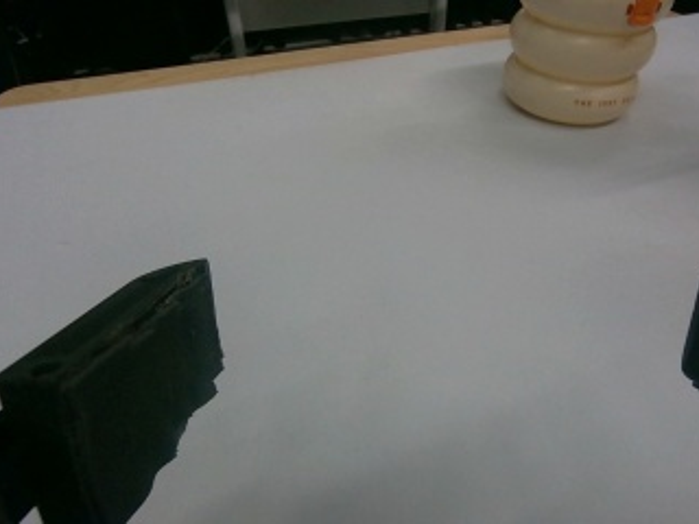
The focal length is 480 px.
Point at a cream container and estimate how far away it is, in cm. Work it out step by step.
Location: (579, 68)
Endpoints: (505, 63), (645, 63)
Size in the image = 645 - 505 = 140 px
Actual size ≈ 9.6 cm
Depth = focal length * actual size / size in the image = 480 * 9.6 / 140 = 32.9 cm
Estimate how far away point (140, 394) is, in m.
0.067
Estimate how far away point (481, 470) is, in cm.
16.3
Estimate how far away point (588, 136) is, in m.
0.342
